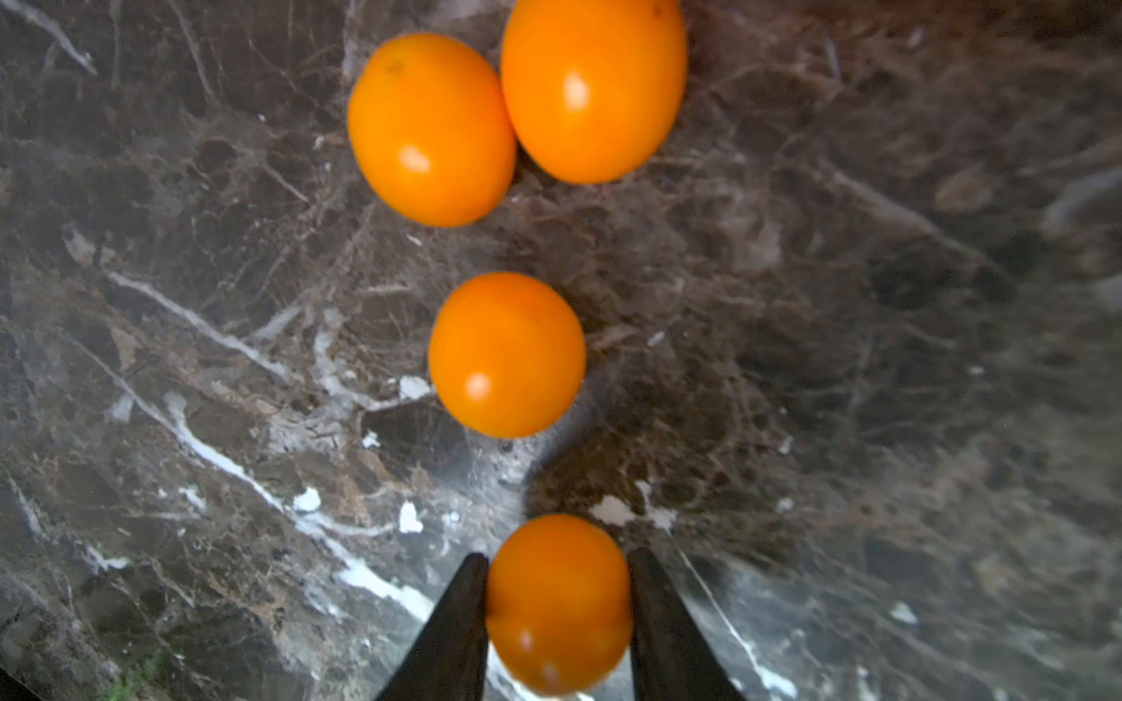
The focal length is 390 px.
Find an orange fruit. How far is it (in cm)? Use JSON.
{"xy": [430, 132], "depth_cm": 7.0}
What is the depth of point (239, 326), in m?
0.126
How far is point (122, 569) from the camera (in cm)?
16.5
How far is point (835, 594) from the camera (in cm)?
9.2
